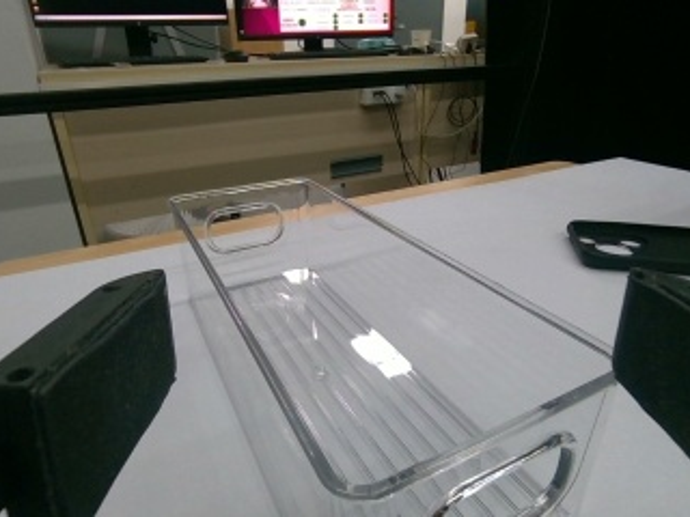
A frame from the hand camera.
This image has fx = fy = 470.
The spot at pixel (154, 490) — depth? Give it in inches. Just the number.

7.7

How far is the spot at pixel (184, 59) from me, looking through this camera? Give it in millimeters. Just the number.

1542

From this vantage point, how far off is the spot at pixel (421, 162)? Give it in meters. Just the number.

1.780

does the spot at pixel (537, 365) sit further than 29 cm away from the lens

No.

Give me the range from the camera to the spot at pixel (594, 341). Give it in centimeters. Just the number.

14.7

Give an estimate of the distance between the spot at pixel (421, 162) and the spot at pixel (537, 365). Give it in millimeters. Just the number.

1675

